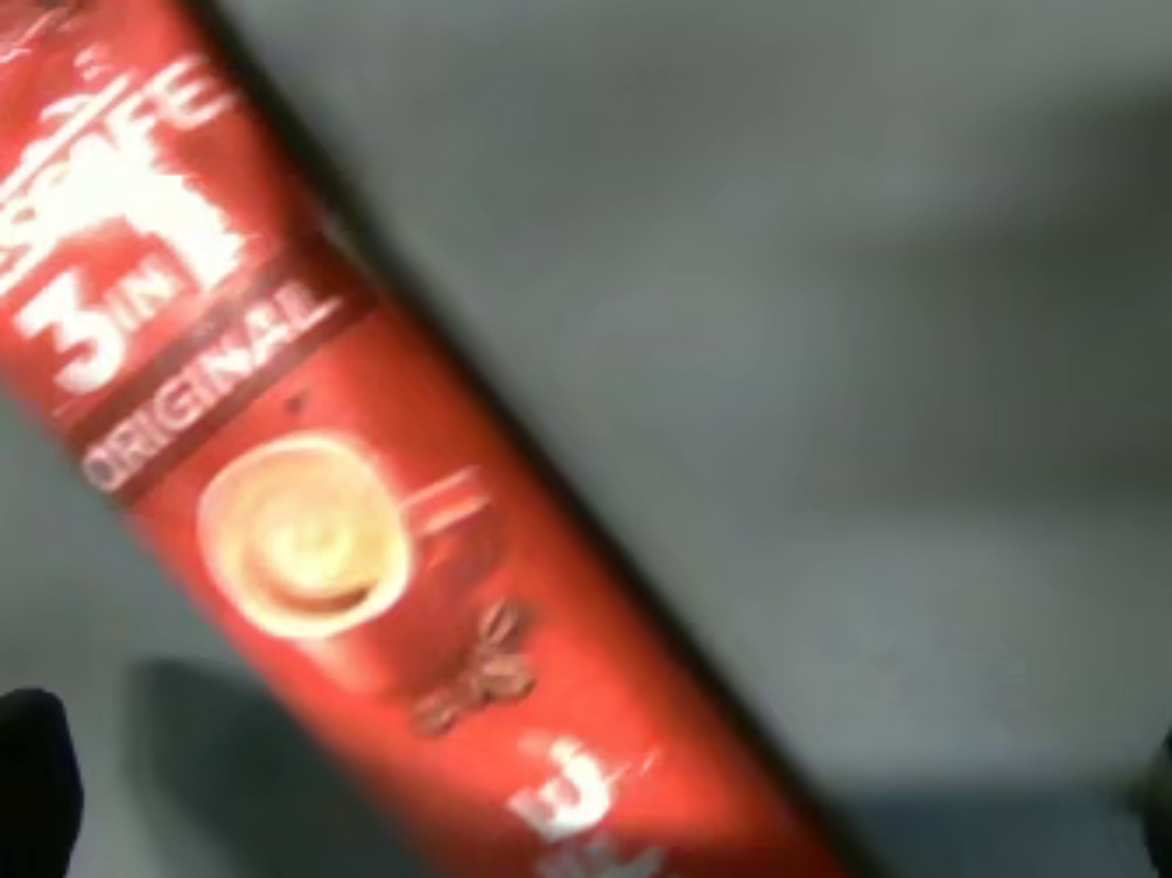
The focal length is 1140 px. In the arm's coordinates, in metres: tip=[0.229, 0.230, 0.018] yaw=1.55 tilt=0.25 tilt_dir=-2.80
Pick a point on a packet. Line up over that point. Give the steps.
Packet: at (36, 162)
Where the gripper would land: (598, 760)
Offset right in the picture: about -0.044 m
Offset up in the picture: about 0.049 m
Picture right, in the arm's axes = (cos(yaw), sin(yaw)) = (cos(1.55), sin(1.55)) = (0.021, 1.000)
Picture up, in the arm's axes = (-sin(yaw), cos(yaw)) = (-1.000, 0.021)
Move = offset right * picture right + offset up * picture up = -0.044 * (0.021, 1.000) + 0.049 * (-1.000, 0.021) = (-0.050, -0.043) m
Goal = tip + move = (0.229, 0.230) + (-0.050, -0.043) = (0.179, 0.187) m
Length of the move = sqrt((-0.050)^2 + (-0.043)^2) = 0.066 m
Lined up to begin with (within 0.02 m)? 0.066 >= 0.02, so no
